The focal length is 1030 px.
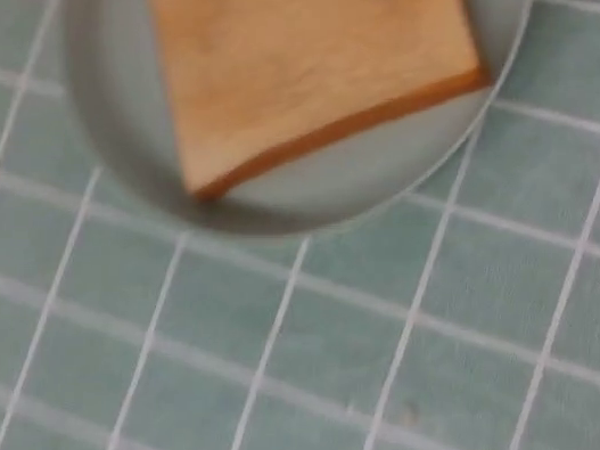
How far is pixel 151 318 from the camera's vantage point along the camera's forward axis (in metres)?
0.396

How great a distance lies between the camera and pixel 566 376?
334mm

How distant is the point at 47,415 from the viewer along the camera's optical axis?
404 mm

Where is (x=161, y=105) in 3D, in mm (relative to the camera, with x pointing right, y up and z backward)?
(-54, 46, -412)

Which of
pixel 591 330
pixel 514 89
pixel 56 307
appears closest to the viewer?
pixel 591 330

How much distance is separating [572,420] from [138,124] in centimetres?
20.1

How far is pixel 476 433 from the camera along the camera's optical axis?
1.117 ft

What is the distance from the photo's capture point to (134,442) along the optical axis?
387 mm

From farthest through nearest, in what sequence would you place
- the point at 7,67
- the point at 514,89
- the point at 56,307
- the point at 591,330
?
the point at 7,67, the point at 56,307, the point at 514,89, the point at 591,330

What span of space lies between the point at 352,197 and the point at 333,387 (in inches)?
2.69

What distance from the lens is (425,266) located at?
0.361 metres

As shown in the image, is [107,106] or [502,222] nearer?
[502,222]

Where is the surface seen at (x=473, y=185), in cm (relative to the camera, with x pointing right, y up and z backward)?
(6.1, 1.4, -36.2)

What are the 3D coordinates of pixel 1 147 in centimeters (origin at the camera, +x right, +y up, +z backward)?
(-12.4, 3.2, -44.1)

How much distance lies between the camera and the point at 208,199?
393 millimetres

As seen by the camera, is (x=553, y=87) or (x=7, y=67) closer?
(x=553, y=87)

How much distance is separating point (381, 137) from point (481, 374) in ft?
0.301

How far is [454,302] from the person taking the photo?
0.354 m

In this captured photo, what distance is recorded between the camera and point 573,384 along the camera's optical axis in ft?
1.092

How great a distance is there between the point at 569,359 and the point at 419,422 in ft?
0.181

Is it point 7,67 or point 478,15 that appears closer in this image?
point 478,15

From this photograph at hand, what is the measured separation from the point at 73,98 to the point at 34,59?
0.150ft

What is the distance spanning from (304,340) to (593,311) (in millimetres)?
102
